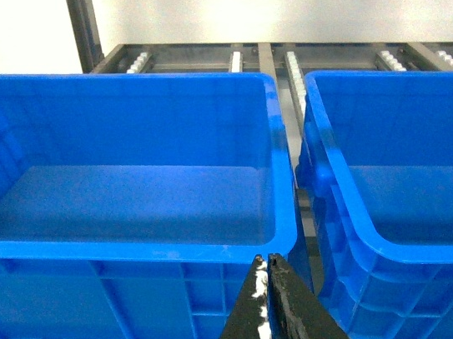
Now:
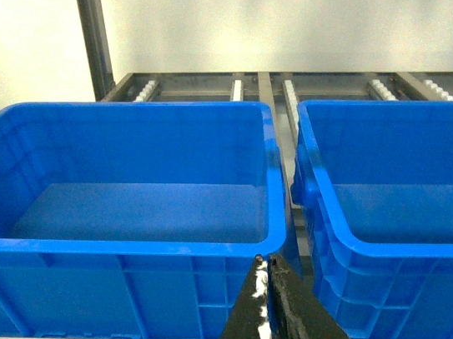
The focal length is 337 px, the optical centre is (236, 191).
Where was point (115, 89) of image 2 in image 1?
[104, 62]
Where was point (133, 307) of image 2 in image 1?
[115, 316]
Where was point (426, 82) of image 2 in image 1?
[440, 54]
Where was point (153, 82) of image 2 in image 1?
[146, 54]
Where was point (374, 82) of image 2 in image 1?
[383, 53]
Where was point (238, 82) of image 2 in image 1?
[236, 53]
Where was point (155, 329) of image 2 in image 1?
[143, 335]
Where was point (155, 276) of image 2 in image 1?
[139, 283]
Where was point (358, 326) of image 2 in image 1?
[375, 332]
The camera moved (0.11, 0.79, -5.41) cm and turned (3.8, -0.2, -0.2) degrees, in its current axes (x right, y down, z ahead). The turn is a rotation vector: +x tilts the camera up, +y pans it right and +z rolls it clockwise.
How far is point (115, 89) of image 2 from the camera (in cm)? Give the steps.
Same point in image 1: (104, 62)
Lens distortion: small
With the camera's turn undone = (104, 62) rotated by (-3.8, 0.2, 0.2) degrees = (109, 87)
Shift in x = 109 - 115 = -6 px, too small to triangulate
Depth ≈ 100.2 cm
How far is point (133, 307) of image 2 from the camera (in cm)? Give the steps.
Same point in image 1: (115, 316)
Lens distortion: small
With the camera's turn undone = (115, 316) rotated by (-3.8, 0.2, 0.2) degrees = (113, 341)
Shift in y = 341 - 307 = 34 px
Pixels from centre = 341 - 191 = 150 px
Depth = (focal length * move down - pixels from centre * move ahead) / shift = (337 * 0.79 - 150 * (-5.41)) / 34 = (266.23 - (-811.5)) / 34 = 1077.73 / 34 = 31.7 cm
